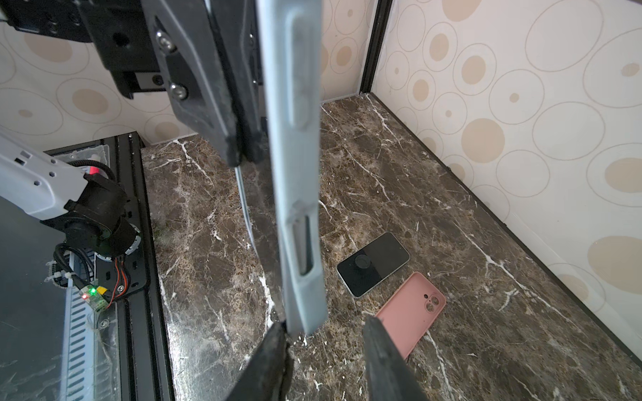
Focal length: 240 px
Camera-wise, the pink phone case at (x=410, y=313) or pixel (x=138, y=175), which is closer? pink phone case at (x=410, y=313)
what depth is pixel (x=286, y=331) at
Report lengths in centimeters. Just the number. 8.8
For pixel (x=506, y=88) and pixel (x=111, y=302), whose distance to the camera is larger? pixel (x=506, y=88)
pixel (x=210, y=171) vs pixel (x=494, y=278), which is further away pixel (x=210, y=171)
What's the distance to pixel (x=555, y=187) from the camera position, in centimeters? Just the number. 47.8
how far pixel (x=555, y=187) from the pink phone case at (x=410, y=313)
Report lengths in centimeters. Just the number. 38.9
